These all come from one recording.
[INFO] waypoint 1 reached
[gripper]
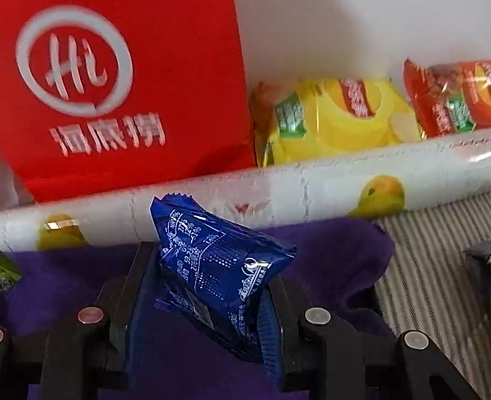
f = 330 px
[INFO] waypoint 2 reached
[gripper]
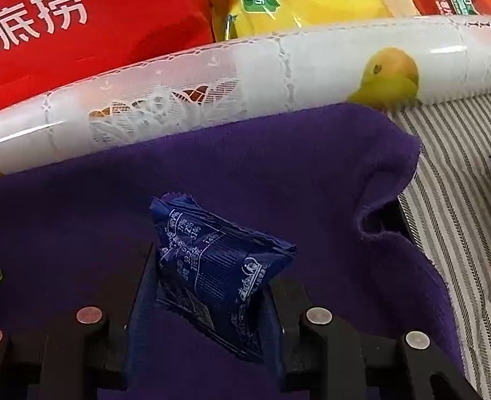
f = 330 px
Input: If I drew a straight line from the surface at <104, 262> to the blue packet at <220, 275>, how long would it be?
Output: Somewhere around 9.8 cm.
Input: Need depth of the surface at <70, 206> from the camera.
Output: It's about 16.4 cm away.
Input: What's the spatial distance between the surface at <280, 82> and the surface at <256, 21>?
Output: ~6.8 cm
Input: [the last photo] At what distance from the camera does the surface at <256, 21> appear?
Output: Approximately 19.2 cm.
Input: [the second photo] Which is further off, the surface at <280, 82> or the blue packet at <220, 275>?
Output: Probably the surface at <280, 82>.
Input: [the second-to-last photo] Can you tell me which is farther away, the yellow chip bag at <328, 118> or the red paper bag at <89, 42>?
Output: I think the yellow chip bag.
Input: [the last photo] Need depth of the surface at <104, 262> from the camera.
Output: I'd estimate 16.3 cm.
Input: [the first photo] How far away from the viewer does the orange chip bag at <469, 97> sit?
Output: 30.2 cm or so.
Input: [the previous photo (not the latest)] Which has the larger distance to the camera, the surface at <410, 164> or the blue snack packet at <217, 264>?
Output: It would be the surface at <410, 164>.
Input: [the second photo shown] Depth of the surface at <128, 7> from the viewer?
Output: Maybe 14.9 cm.
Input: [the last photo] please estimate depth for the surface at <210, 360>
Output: About 14.3 cm from the camera.
